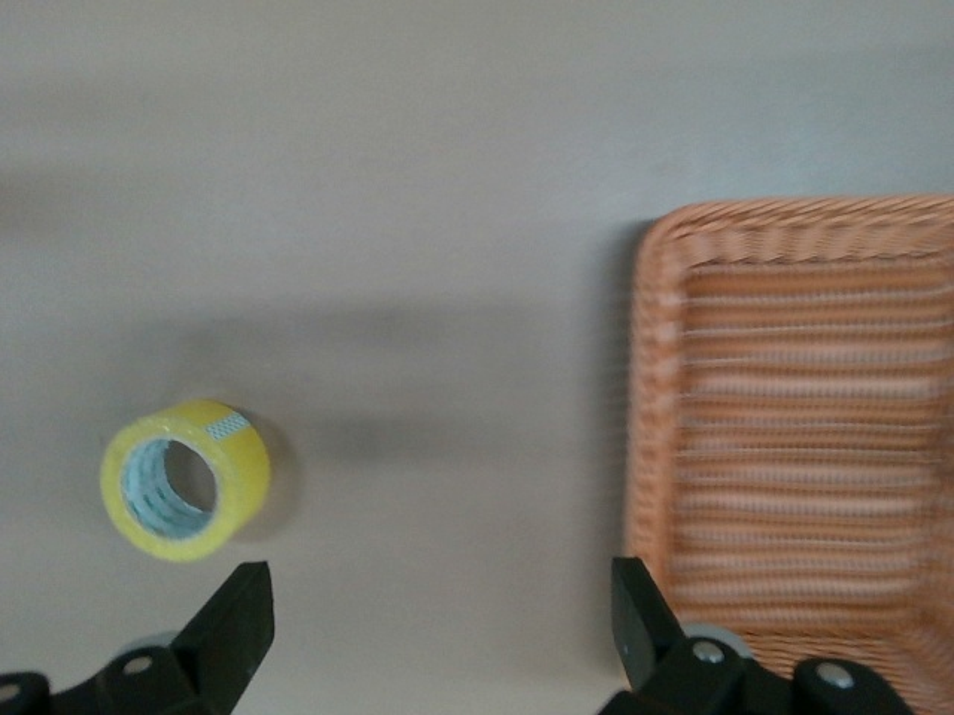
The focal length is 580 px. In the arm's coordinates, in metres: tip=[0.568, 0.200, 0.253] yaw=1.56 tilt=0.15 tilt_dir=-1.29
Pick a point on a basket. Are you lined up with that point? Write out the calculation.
Basket: at (790, 487)
Where the gripper would land: (511, 386)
Offset right in the image ≈ 0.196 m
Offset up in the image ≈ -0.071 m
Image right, in the arm's axes = (cos(yaw), sin(yaw)) = (cos(1.56), sin(1.56)) = (0.011, 1.000)
Image up, in the arm's axes = (-sin(yaw), cos(yaw)) = (-1.000, 0.011)
Move = offset right · image right + offset up · image up = 0.196 · (0.011, 1.000) + (-0.071) · (-1.000, 0.011) = (0.073, 0.195) m
New position = tip + move = (0.568, 0.200) + (0.073, 0.195) = (0.641, 0.395) m
Length of the move = √(0.073² + 0.195²) = 0.208 m
Lined up (within 0.02 m)? 0.208 ≥ 0.02, so no
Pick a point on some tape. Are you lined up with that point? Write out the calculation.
Tape: at (151, 514)
Where the gripper would land: (511, 386)
Offset right in the image ≈ -0.273 m
Offset up in the image ≈ -0.097 m
Image right, in the arm's axes = (cos(yaw), sin(yaw)) = (cos(1.56), sin(1.56)) = (0.011, 1.000)
Image up, in the arm's axes = (-sin(yaw), cos(yaw)) = (-1.000, 0.011)
Move = offset right · image right + offset up · image up = -0.273 · (0.011, 1.000) + (-0.097) · (-1.000, 0.011) = (0.094, -0.274) m
New position = tip + move = (0.568, 0.200) + (0.094, -0.274) = (0.662, -0.074) m
Length of the move = √(0.094² + (-0.274)²) = 0.290 m
Lined up (within 0.02 m)? 0.290 ≥ 0.02, so no
